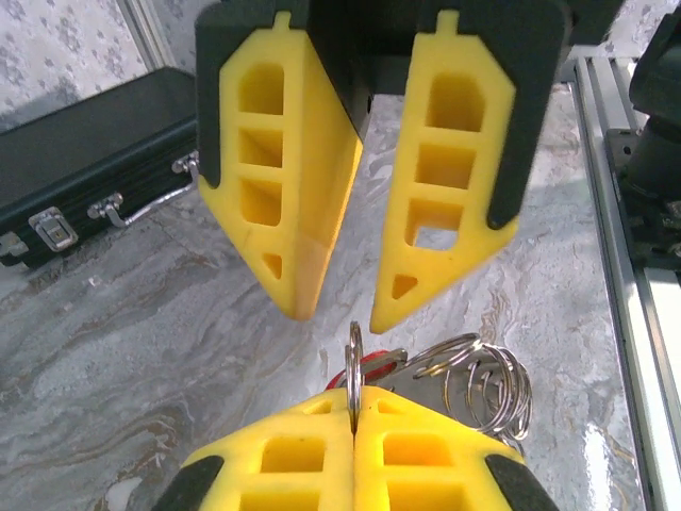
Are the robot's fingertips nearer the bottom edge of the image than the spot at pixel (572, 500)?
No.

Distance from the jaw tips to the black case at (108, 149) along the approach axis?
That'd be 0.358 metres.

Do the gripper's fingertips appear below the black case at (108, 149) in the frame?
Yes.

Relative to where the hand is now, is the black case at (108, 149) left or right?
For the black case at (108, 149), it's left.

